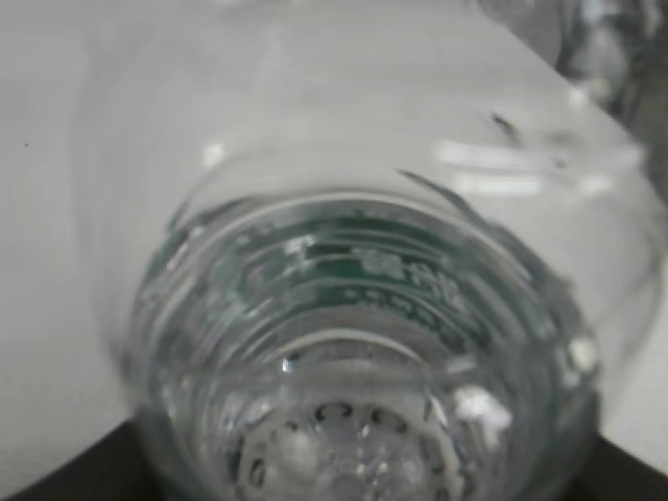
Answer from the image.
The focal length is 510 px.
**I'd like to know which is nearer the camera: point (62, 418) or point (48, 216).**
point (62, 418)

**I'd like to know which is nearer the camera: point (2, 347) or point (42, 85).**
point (2, 347)

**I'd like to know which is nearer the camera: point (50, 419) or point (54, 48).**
point (50, 419)

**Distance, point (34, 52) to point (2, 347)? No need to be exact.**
approx. 0.18 metres

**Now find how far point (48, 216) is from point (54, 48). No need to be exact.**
approx. 0.12 metres

